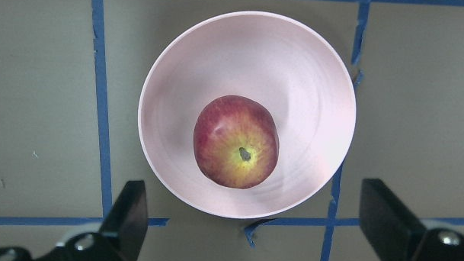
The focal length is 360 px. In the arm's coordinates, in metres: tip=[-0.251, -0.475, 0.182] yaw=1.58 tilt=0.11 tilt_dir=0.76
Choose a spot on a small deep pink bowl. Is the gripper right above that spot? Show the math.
Small deep pink bowl: at (263, 56)
Spot straight below the gripper: (231, 103)
Error right in the image ≈ 0.031 m
Error up in the image ≈ 0.032 m
Image right, in the arm's axes = (cos(yaw), sin(yaw)) = (cos(1.58), sin(1.58)) = (-0.009, 1.000)
Image up, in the arm's axes = (-sin(yaw), cos(yaw)) = (-1.000, -0.009)
Move = error right × image right + error up × image up = 0.031 × (-0.009, 1.000) + 0.032 × (-1.000, -0.009) = (-0.032, 0.031) m
New position = tip + move = (-0.251, -0.475) + (-0.032, 0.031) = (-0.283, -0.444) m
Distance to move = √((-0.032)² + 0.031²) = 0.045 m
Lined up (within 0.02 m)? 0.045 ≥ 0.02, so no
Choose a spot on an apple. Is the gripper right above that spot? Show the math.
Apple: at (236, 143)
Spot straight below the gripper: (231, 103)
Error right in the image ≈ 0.002 m
Error up in the image ≈ -0.024 m
Image right, in the arm's axes = (cos(yaw), sin(yaw)) = (cos(1.58), sin(1.58)) = (-0.009, 1.000)
Image up, in the arm's axes = (-sin(yaw), cos(yaw)) = (-1.000, -0.009)
Move = error right × image right + error up × image up = 0.002 × (-0.009, 1.000) + (-0.024) × (-1.000, -0.009) = (0.024, 0.002) m
New position = tip + move = (-0.251, -0.475) + (0.024, 0.002) = (-0.227, -0.473) m
Distance to move = √(0.024² + 0.002²) = 0.024 m
Lined up (within 0.02 m)? 0.024 ≥ 0.02, so no
